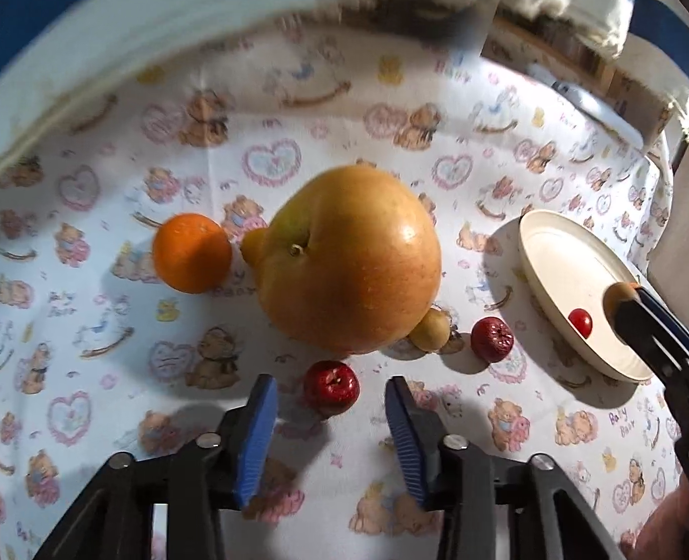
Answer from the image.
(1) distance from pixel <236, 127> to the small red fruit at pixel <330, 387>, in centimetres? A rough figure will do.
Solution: About 15 centimetres
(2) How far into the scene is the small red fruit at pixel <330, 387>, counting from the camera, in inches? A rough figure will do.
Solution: About 5 inches
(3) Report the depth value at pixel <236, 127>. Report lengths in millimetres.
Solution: About 154 millimetres
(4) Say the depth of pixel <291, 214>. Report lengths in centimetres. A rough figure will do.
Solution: About 12 centimetres
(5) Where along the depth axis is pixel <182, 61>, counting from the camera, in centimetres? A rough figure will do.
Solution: About 11 centimetres
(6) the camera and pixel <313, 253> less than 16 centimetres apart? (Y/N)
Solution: Y
